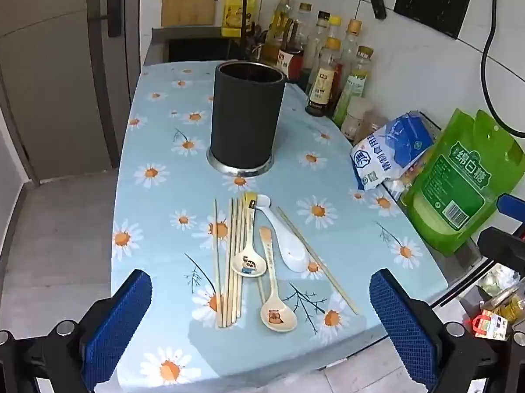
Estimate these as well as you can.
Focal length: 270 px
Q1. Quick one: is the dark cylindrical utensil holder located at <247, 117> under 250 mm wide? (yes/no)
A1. yes

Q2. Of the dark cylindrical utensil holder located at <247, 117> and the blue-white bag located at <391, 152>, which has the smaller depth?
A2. the dark cylindrical utensil holder

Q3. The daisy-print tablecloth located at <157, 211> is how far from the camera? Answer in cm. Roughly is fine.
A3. 37 cm

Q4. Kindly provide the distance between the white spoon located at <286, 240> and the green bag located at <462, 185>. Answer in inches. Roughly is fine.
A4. 11 in

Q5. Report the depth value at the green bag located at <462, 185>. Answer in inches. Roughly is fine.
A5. 13 in

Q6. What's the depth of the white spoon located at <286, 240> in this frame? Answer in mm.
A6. 344 mm

